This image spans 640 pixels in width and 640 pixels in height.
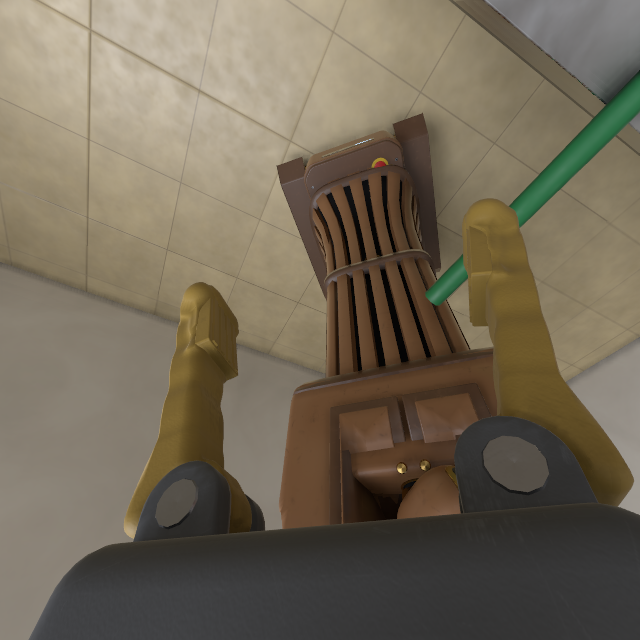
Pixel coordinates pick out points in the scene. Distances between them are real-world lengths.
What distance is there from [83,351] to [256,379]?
0.723 m

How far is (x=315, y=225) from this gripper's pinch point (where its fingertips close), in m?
0.909

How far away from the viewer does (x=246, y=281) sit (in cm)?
140.4

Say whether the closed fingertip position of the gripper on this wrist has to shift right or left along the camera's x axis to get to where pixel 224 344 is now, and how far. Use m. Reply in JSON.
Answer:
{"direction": "left", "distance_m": 0.043}

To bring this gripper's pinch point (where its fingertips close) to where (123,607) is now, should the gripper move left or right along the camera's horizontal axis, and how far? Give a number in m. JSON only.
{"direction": "left", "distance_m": 0.033}

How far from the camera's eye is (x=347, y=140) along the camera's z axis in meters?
1.032

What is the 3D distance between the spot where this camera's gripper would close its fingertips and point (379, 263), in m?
0.591

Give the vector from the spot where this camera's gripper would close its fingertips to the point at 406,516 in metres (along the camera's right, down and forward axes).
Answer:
(0.077, 0.211, 0.171)

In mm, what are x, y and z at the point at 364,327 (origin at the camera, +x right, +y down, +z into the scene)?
(80, 13, 563)

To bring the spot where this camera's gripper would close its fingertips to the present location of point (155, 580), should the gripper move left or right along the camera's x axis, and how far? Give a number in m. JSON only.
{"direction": "left", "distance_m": 0.029}

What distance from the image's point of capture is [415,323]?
1.740 ft

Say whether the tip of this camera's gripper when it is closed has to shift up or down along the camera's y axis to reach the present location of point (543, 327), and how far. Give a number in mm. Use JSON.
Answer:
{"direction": "down", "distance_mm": 22}

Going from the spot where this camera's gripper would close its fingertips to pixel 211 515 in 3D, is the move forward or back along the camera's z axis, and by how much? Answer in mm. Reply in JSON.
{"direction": "back", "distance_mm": 74}

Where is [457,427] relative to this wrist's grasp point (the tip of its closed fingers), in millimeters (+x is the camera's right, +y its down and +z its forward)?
(149, 142, 221)

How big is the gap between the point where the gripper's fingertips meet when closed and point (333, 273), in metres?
0.606

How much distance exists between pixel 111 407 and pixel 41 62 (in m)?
1.110

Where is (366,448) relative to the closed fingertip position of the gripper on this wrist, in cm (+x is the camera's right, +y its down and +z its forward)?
(4.9, 17.3, 24.0)

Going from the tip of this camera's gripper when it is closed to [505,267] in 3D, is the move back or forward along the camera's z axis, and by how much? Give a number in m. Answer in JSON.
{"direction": "back", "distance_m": 0.045}

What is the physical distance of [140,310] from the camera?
1526mm

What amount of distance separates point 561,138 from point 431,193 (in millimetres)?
458
